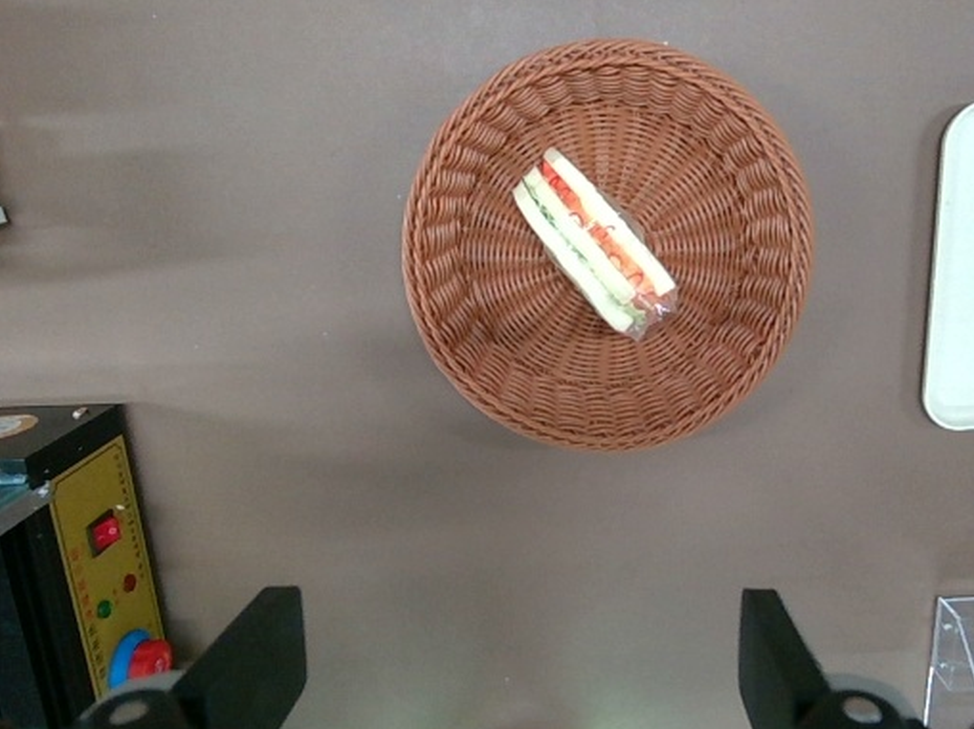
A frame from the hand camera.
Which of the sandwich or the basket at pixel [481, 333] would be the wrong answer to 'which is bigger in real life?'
the sandwich
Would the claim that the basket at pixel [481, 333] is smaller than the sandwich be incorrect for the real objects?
yes
